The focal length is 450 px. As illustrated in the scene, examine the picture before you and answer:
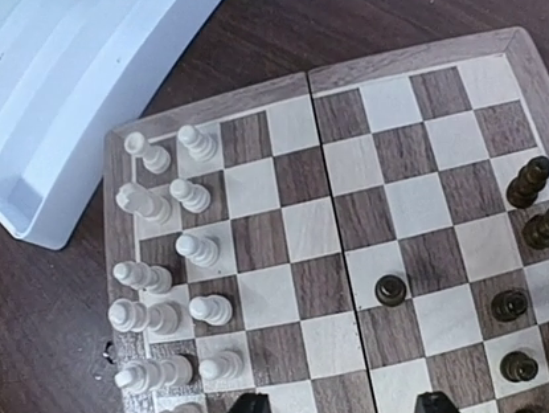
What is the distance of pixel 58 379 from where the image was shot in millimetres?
280

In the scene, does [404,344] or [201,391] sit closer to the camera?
[404,344]

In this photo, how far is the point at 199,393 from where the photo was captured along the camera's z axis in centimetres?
22.8

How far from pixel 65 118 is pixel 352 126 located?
0.24 m

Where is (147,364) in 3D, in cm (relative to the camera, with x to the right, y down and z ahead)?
(-6.1, 7.4, 19.8)

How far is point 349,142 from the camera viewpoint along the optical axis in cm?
24.3

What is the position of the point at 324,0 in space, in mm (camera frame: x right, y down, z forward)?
(34, -151, 306)

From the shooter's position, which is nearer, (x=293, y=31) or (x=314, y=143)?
(x=314, y=143)

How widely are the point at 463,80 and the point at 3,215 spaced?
0.32m

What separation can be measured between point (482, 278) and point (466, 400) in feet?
0.20

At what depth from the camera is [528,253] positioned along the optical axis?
0.20 m

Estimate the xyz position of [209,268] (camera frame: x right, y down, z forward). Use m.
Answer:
(-0.036, 0.034, 0.246)

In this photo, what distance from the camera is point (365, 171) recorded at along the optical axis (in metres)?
0.24

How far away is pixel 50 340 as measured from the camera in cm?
28.9

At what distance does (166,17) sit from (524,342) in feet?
0.98

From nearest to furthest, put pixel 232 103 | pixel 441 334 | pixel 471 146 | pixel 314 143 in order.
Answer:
1. pixel 441 334
2. pixel 471 146
3. pixel 314 143
4. pixel 232 103

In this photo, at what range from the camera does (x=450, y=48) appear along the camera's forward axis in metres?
0.24

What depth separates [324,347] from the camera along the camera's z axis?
0.22 metres

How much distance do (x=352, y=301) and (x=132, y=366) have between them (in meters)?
0.11

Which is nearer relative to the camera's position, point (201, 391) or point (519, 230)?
point (519, 230)

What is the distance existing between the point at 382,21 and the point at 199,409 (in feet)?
0.89

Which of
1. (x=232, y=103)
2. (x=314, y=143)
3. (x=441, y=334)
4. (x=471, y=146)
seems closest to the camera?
(x=441, y=334)

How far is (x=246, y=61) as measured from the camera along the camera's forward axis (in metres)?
0.31
